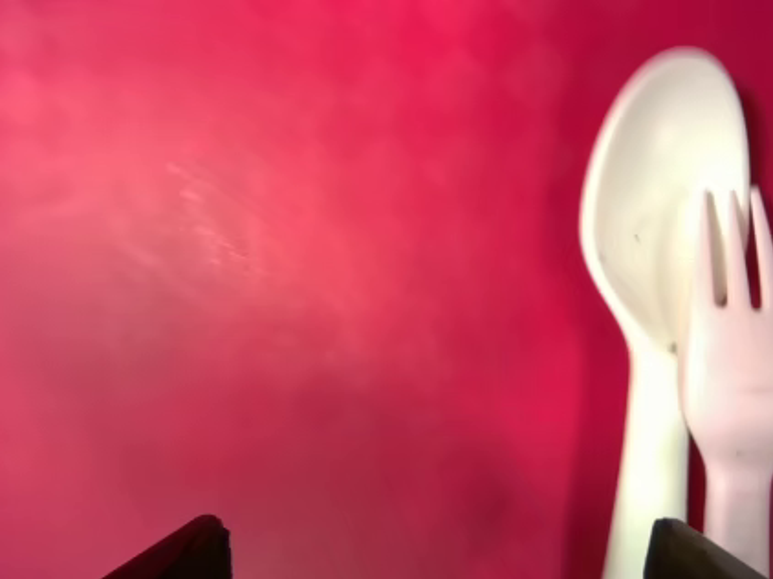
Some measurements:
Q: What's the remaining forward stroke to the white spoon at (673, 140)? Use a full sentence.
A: The white spoon at (673, 140) lies ahead of the gripper tips, along the gripper axis, by 5.1 cm.
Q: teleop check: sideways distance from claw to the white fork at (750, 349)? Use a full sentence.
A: The left-right offset of the white fork at (750, 349) with respect to the end effector is 6.1 cm to the right.
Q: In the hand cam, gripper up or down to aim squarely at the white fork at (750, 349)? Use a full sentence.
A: In the gripper's camera frame, the direction toward the white fork at (750, 349) is up.
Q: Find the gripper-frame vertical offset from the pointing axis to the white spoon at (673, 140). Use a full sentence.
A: The TCP, moving up or down in the gripper frame to center on the white spoon at (673, 140), needs to go 5.6 cm up.
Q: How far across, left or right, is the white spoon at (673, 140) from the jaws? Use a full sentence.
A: The side-to-side move that centers the gripper on the white spoon at (673, 140) is 4.6 cm to the right.
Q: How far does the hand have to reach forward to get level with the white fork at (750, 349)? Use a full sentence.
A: In the pointing direction, the distance still to close between the jaws and the white fork at (750, 349) is 3.2 cm.
